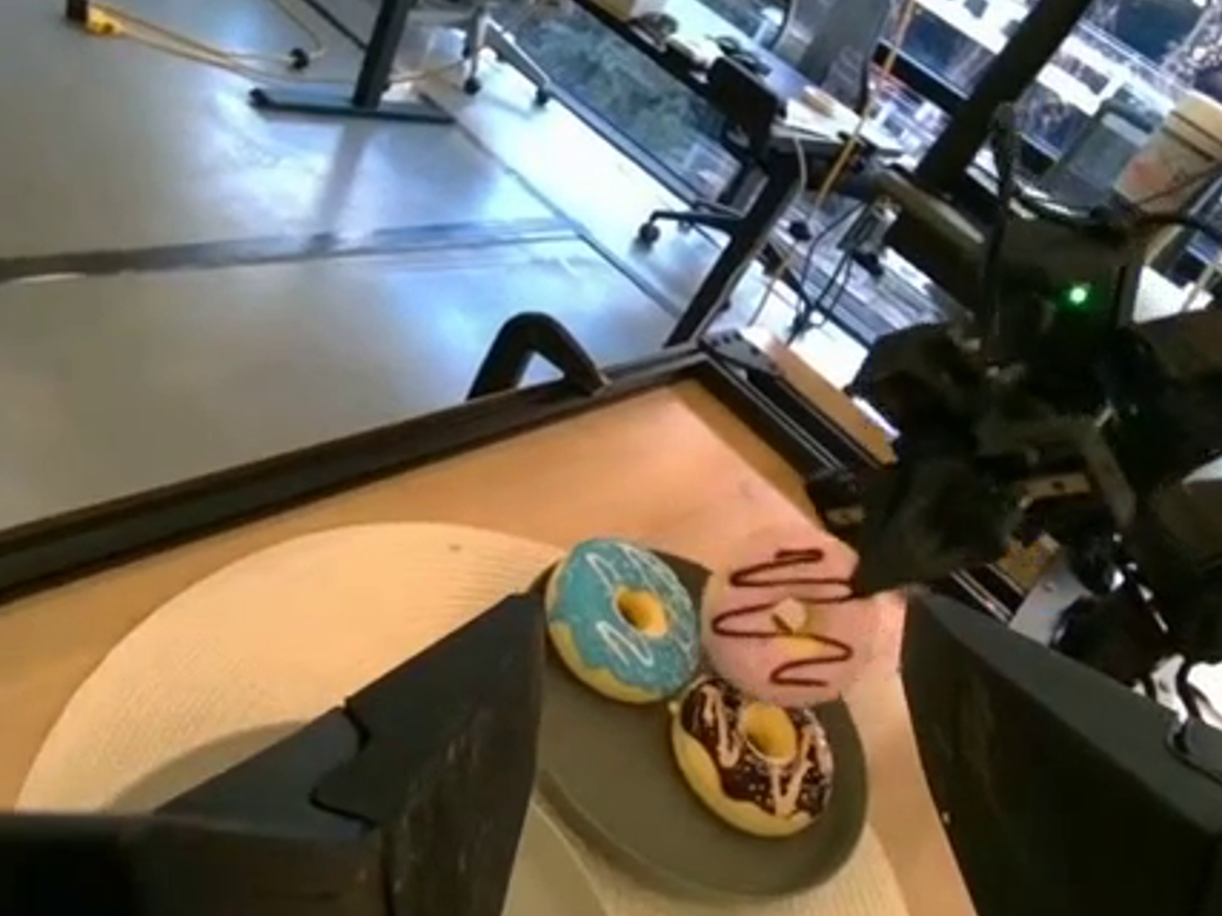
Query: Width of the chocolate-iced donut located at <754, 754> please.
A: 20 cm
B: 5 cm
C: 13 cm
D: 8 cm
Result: D: 8 cm
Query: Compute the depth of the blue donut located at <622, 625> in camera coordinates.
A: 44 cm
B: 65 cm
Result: A: 44 cm
